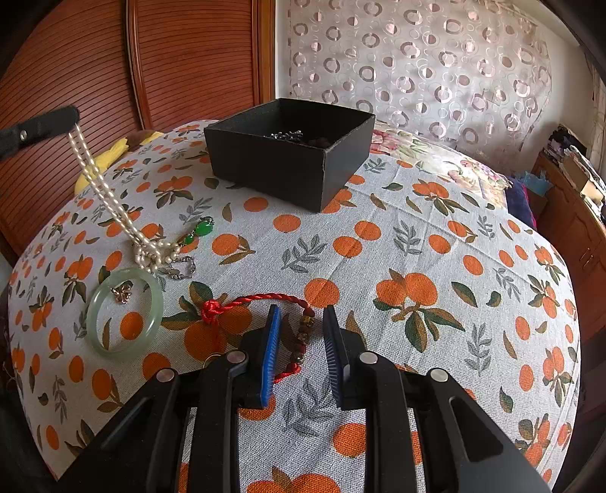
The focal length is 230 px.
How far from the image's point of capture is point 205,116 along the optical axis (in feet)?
2.92

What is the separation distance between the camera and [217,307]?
13.0 centimetres

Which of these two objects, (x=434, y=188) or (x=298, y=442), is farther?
(x=434, y=188)

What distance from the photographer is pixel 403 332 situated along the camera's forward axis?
0.400 ft

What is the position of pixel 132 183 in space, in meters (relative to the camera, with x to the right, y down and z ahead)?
(-0.219, -0.094, 0.233)

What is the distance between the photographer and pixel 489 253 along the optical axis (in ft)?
0.53

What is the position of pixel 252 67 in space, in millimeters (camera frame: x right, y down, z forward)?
(-270, -1034, 950)

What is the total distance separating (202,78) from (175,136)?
747mm

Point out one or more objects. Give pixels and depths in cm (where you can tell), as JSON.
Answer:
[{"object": "red cord bracelet", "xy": [261, 297]}, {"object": "black box", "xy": [303, 178], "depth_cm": 16.6}]

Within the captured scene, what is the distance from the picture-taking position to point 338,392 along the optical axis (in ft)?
0.23

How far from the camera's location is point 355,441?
0.09m

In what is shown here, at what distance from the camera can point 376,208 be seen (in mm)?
193

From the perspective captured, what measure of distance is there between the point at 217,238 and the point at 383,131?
117.2cm

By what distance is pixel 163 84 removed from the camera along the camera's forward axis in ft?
1.99

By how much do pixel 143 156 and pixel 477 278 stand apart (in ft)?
1.49

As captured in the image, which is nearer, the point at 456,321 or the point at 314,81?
the point at 456,321

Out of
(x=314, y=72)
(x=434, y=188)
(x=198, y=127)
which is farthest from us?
(x=314, y=72)

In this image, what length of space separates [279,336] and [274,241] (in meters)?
0.07
